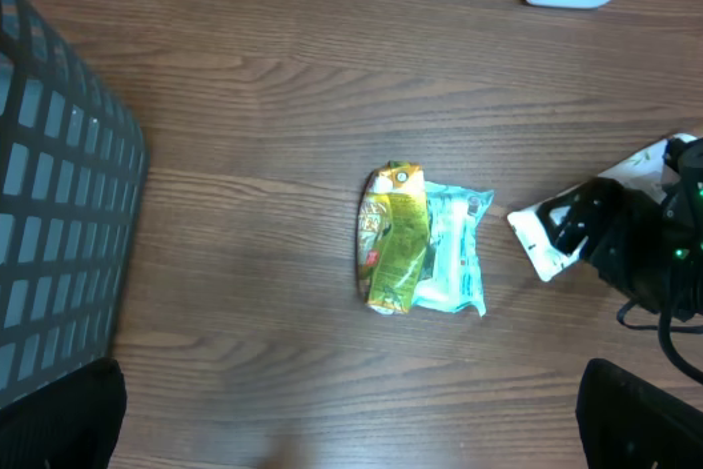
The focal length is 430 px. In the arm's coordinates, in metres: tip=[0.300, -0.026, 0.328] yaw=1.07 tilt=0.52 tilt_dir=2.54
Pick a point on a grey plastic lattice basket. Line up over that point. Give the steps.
Grey plastic lattice basket: pixel (32, 156)
Where the gripper would land: (324, 285)
Error right in the image ≈ -0.159 m
Error up in the image ≈ 0.080 m
Image right, in the arm's axes = (cos(yaw), sin(yaw)) = (cos(1.07), sin(1.07)) = (0.480, 0.877)
Image up, in the arm's axes = (-sin(yaw), cos(yaw)) = (-0.877, 0.480)
Move = error right × image right + error up × image up = -0.159 × (0.480, 0.877) + 0.080 × (-0.877, 0.480) = (-0.146, -0.101) m
Target = tip + move = (0.300, -0.026) + (-0.146, -0.101) = (0.154, -0.127) m
Distance to move = √((-0.146)² + (-0.101)²) = 0.178 m
Lined up already (within 0.02 m)? 0.178 ≥ 0.02, so no
